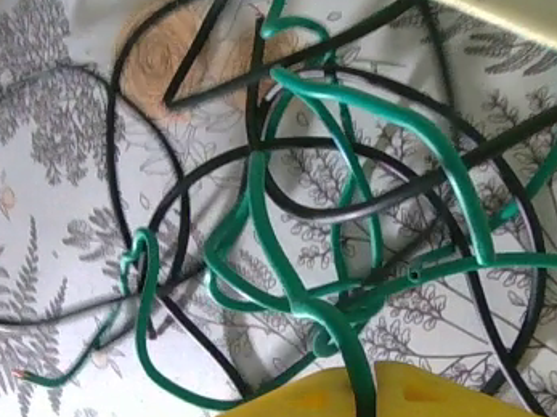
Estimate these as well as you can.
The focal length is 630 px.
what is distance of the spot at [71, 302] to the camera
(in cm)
roughly 23.5 cm
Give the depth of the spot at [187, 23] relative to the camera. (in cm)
roughly 19.7 cm
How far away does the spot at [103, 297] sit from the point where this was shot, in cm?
roughly 22.5 cm
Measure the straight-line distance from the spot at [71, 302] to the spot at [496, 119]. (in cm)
roughly 16.3 cm
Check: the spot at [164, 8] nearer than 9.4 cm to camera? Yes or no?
no
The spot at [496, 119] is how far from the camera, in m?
roughly 0.144 m
